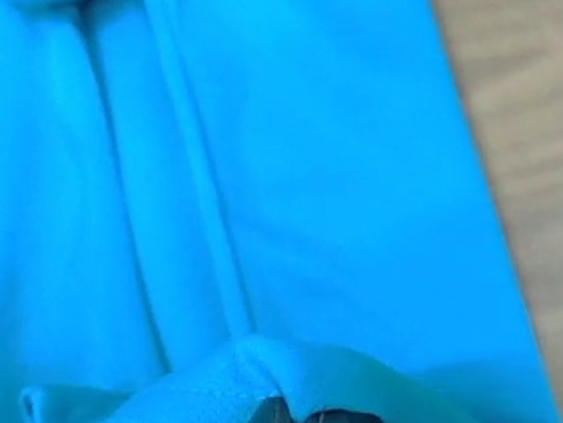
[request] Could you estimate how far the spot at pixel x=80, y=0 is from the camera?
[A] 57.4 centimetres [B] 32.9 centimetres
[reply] [B]
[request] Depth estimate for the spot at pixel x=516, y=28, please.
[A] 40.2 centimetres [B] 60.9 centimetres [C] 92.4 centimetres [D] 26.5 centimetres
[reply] [D]
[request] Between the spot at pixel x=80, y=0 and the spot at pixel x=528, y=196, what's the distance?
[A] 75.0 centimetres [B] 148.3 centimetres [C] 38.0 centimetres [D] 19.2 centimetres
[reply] [D]
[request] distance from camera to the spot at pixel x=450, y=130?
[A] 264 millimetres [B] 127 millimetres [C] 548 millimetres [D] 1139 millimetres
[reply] [A]
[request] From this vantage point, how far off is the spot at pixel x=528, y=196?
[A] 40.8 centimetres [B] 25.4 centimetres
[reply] [B]
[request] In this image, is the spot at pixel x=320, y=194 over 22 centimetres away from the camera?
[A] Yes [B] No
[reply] [A]
